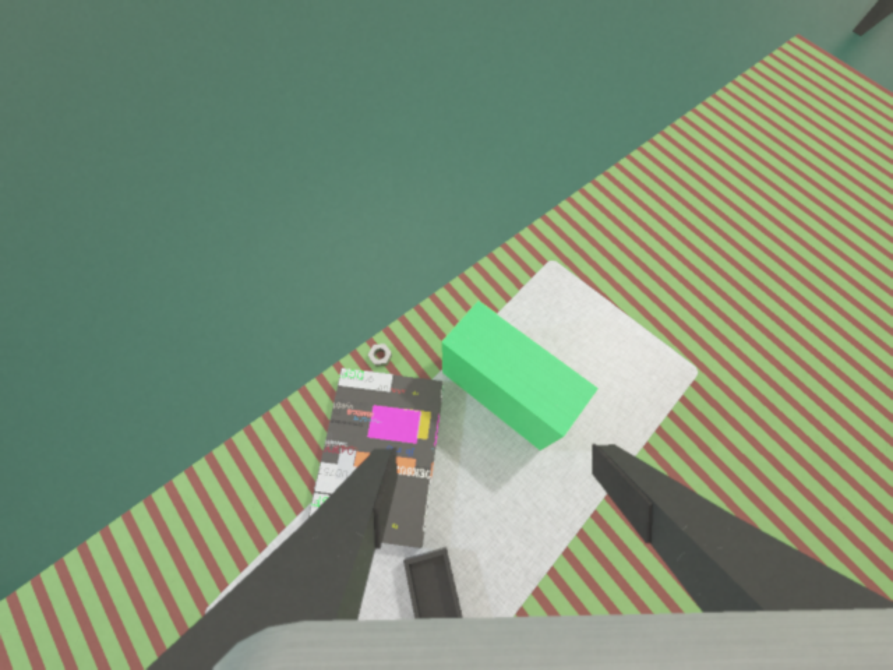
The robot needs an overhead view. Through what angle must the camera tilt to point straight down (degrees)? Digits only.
21
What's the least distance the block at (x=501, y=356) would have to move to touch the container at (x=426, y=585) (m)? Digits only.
0.152
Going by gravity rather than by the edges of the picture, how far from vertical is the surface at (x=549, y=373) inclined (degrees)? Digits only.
90
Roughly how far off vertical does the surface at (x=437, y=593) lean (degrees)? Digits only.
90
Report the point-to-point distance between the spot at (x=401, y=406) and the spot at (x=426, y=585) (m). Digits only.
0.195
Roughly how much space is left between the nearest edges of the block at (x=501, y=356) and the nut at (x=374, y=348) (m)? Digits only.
0.070
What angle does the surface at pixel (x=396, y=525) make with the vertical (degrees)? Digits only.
90
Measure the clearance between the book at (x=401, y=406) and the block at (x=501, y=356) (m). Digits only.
0.012
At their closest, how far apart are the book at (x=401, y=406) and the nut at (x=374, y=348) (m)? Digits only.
0.015
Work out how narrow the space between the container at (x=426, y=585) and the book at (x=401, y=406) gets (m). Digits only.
0.006
